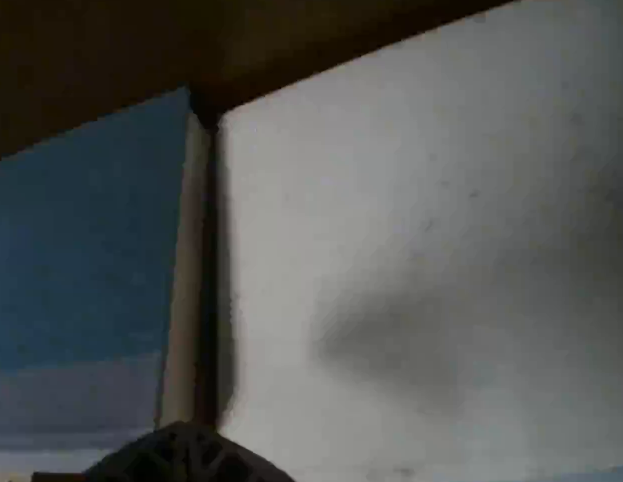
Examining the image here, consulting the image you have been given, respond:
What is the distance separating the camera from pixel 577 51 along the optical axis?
0.557 ft

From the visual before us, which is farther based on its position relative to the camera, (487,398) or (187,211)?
(187,211)

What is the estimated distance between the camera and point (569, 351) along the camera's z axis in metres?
0.130

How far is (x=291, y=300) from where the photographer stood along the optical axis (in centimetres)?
16.5

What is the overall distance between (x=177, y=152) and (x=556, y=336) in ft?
0.476

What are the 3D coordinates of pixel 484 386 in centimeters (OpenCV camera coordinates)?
(4.6, 3.8, 13.3)

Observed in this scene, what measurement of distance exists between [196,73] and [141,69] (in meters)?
0.025

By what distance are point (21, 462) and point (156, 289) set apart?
0.259 ft

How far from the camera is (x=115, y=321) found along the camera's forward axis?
0.156 m

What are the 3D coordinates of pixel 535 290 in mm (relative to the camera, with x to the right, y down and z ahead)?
(61, 13, 140)

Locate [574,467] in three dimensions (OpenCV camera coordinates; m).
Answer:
(0.065, 0.053, 0.116)

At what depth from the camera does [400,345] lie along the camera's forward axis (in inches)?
5.73

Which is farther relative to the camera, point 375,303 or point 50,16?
point 50,16

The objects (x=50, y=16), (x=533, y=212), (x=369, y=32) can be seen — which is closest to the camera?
(x=533, y=212)

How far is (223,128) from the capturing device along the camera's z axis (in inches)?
8.56

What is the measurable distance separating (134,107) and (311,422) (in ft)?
0.541

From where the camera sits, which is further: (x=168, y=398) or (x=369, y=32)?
(x=369, y=32)

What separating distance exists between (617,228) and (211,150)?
151 millimetres

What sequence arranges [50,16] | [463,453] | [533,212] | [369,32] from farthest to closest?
[369,32] → [50,16] → [533,212] → [463,453]

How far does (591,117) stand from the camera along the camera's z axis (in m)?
0.157

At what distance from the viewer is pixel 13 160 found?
234 mm

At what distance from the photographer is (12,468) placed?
0.475 feet

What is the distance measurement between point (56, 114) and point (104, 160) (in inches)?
1.72
